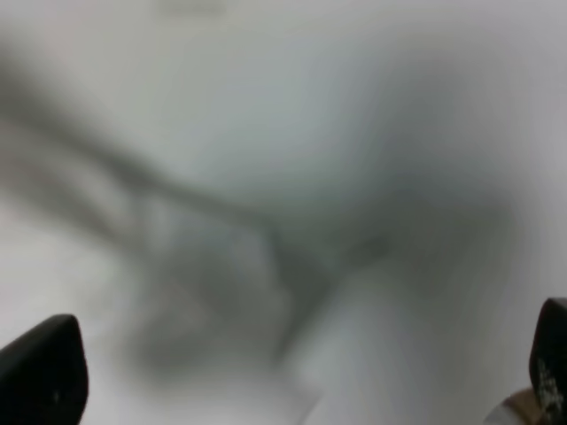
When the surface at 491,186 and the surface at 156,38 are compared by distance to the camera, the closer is the surface at 156,38.
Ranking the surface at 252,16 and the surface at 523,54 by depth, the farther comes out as the surface at 523,54.
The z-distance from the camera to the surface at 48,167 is 22.0 centimeters.
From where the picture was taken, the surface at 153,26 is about 22.6 centimeters away.
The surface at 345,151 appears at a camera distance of 24.9 centimeters.
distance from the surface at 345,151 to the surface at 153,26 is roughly 9.9 centimeters
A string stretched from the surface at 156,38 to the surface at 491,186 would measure 17.6 centimeters.
